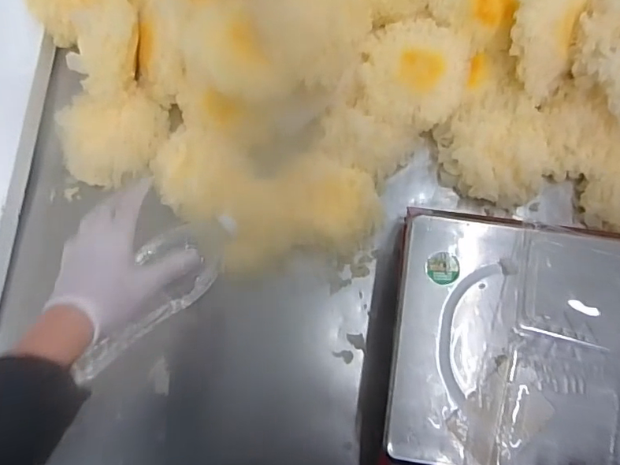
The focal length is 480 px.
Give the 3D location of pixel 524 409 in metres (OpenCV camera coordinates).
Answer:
(0.187, 0.153, 0.409)

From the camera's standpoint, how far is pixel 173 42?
20.78 inches

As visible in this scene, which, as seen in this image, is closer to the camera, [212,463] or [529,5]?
[529,5]

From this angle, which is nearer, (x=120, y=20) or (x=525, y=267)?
(x=525, y=267)

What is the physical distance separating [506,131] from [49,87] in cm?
57.4

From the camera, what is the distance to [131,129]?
0.572 metres

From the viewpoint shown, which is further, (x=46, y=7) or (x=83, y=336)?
(x=46, y=7)

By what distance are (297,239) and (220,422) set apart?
22.4 cm

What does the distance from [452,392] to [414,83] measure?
32.3cm

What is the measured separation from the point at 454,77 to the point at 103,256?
15.90 inches

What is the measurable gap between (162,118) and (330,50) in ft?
0.735

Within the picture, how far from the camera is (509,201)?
53.7 centimetres

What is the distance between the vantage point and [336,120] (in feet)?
1.790

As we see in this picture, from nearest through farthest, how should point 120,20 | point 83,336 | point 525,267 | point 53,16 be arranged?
point 83,336, point 525,267, point 120,20, point 53,16

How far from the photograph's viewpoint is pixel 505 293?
427 mm

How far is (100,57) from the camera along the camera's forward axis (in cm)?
53.6

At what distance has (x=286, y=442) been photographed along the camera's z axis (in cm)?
53.9

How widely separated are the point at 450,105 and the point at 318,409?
371mm

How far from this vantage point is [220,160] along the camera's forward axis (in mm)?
562

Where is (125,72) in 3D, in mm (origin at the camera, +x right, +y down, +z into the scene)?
(-206, -182, 546)

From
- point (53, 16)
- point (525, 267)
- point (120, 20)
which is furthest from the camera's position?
point (53, 16)

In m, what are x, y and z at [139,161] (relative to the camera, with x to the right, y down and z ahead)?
(-0.198, -0.084, 0.575)

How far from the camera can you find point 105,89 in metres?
0.552
